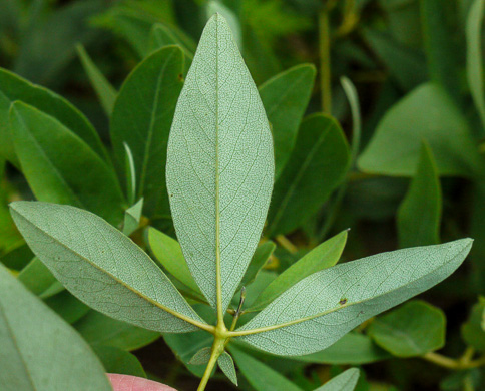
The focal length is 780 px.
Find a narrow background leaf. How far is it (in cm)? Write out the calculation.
Position in the image: (421, 206)
Endpoints: (415, 245), (429, 147)
Size in the image = sqrt((429 - 415)^2 + (245 - 147)^2) = 99 px
Physical size: about 2.9 cm
Distance = focal length * physical size / size in the image = 780 * 2.9 / 99 = 22.8 cm
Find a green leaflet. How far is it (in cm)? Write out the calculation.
Position in the image: (218, 166)
Endpoints: (218, 16), (220, 311)
Size in the image = sqrt((220 - 218)^2 + (311 - 16)^2) = 295 px
Physical size: about 6.3 cm
Distance = focal length * physical size / size in the image = 780 * 6.3 / 295 = 16.7 cm
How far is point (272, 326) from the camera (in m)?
0.17
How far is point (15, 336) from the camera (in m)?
0.15
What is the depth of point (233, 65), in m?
0.17
